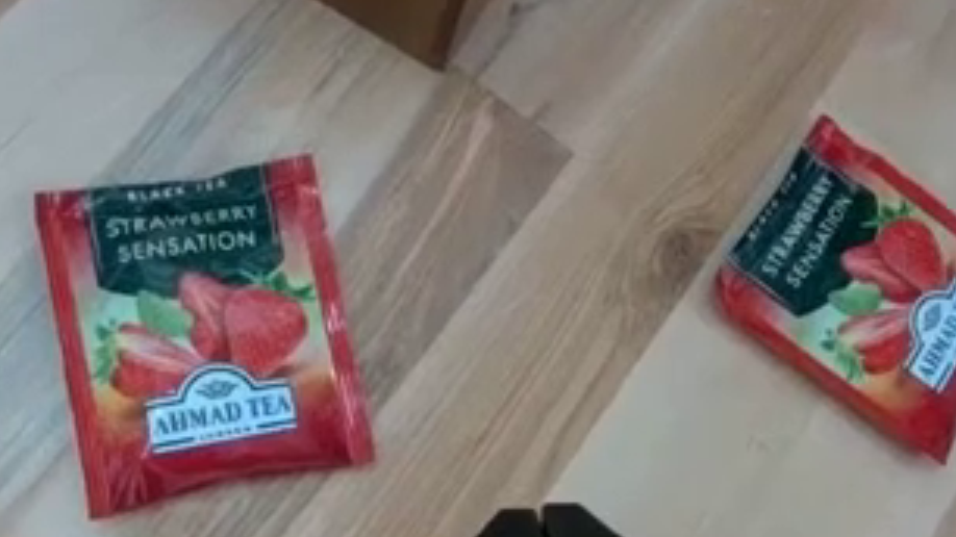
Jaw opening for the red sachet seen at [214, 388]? 2.5 in
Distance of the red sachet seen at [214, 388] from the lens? 8.9 in
